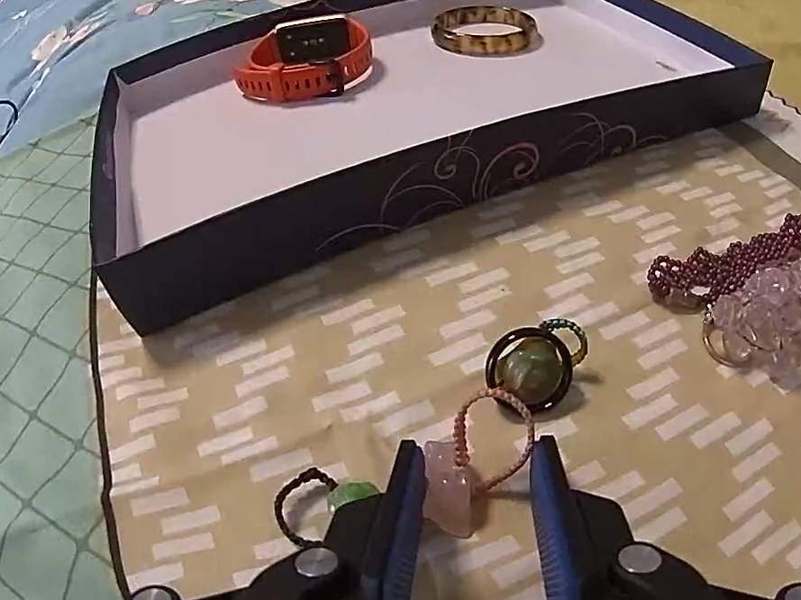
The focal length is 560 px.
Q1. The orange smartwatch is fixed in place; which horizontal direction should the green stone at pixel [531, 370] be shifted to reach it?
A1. Left

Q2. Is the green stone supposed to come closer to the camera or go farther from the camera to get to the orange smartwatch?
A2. Farther

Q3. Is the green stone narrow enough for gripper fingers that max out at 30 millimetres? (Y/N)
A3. Y

